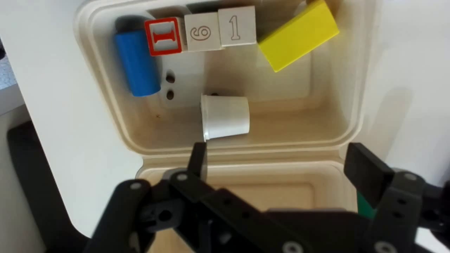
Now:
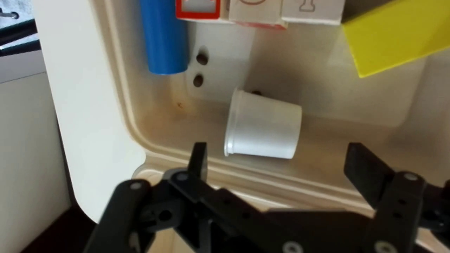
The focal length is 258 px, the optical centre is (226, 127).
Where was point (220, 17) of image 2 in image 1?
[182, 50]
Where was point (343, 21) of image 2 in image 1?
[258, 42]
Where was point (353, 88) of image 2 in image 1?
[275, 78]
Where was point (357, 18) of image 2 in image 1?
[265, 39]
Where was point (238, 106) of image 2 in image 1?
[206, 106]
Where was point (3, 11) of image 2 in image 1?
out of view
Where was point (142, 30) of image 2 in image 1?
[121, 67]
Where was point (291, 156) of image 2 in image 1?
[248, 131]
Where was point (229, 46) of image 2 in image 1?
[188, 66]
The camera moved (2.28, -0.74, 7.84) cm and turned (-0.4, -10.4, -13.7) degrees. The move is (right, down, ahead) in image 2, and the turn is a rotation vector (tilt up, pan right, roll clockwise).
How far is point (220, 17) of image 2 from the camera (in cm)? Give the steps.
Same point in image 1: (182, 50)
Lens distortion: small
With the camera's turn undone = (182, 50) rotated by (0.4, 10.4, 13.7) degrees = (248, 46)
Parallax in y = 46 − 17 = 29 px
Pixels from centre = 46 − 127 = -81 px
Depth = (focal length × move down − pixels from centre × move ahead) ÷ parallax = (258 × (-0.74) − (-81) × 7.84) ÷ 29 = (-190.92 − (-635.04)) ÷ 29 = 444.12 ÷ 29 = 15.3 cm
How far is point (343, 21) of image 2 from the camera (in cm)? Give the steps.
Same point in image 1: (258, 42)
Lens distortion: small
With the camera's turn undone = (258, 42) rotated by (0.4, 10.4, 13.7) degrees = (328, 52)
Parallax in y = 52 − 21 = 31 px
Pixels from centre = 52 − 127 = -75 px
Depth = (focal length × move down − pixels from centre × move ahead) ÷ parallax = (258 × (-0.74) − (-75) × 7.84) ÷ 31 = (-190.92 − (-588)) ÷ 31 = 397.08 ÷ 31 = 12.8 cm
